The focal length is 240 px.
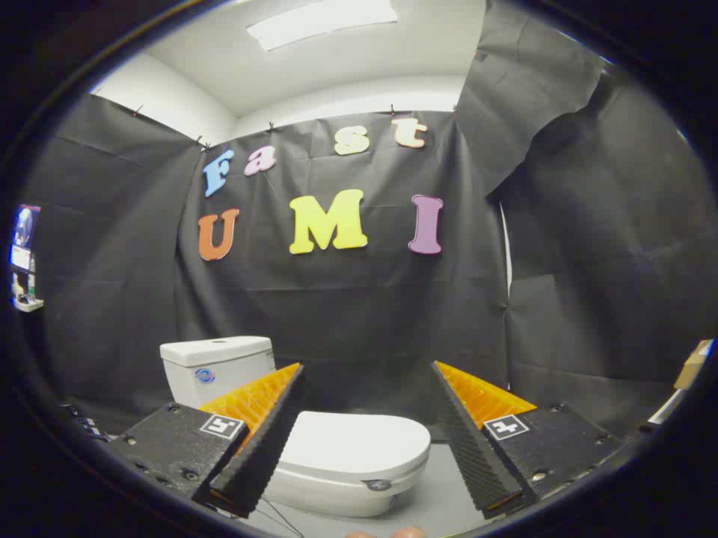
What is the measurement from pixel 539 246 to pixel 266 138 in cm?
168.8

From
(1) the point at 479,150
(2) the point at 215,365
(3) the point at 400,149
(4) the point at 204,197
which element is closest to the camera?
(2) the point at 215,365

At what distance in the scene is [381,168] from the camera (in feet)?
3.641

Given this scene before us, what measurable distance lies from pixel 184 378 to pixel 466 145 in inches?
59.55

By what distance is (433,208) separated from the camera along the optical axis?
3.404 feet

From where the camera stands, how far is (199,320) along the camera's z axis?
1206 mm

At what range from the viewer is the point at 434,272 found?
1032 mm

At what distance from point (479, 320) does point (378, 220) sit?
68.7 centimetres

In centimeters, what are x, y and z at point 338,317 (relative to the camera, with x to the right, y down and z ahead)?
(-9.7, 25.7, 110.3)

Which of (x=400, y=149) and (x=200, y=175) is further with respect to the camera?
(x=200, y=175)

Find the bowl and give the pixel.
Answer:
(335, 493)

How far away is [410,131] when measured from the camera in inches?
43.91

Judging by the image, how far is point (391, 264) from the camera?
3.493 feet

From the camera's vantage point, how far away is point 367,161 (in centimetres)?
114.0

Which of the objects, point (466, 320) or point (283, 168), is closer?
point (466, 320)

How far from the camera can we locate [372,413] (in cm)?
101.3

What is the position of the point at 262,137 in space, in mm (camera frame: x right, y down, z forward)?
(-682, -1042, 1317)

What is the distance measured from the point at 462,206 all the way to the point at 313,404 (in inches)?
54.36

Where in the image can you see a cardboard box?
[693, 362]
